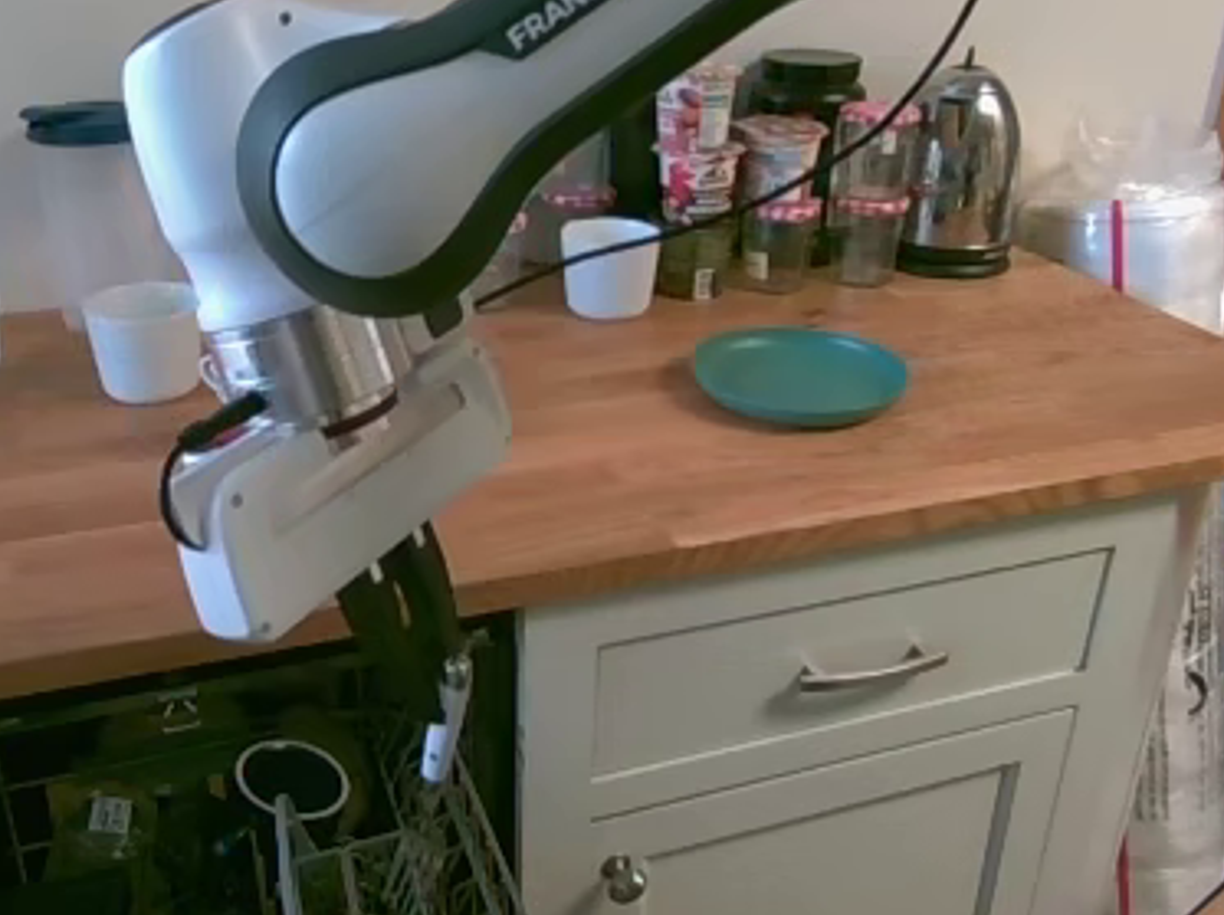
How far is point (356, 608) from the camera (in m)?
0.624
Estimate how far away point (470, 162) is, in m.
0.439
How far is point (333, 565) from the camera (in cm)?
58.5
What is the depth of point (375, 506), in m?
0.607
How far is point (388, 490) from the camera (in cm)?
61.4
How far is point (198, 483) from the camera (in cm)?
54.8
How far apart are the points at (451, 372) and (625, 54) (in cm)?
25.0
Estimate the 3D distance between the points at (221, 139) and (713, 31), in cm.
21.1
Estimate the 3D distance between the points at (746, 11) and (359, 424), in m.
0.254
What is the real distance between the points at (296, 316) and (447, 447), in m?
0.121
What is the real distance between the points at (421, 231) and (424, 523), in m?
0.230
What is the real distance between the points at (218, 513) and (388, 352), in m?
0.105
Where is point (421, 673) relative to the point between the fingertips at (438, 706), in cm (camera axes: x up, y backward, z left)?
2.2, 2.4, 0.7
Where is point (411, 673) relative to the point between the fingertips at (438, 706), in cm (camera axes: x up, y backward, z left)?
2.2, 2.9, 1.2
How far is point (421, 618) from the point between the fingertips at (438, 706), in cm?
4.9
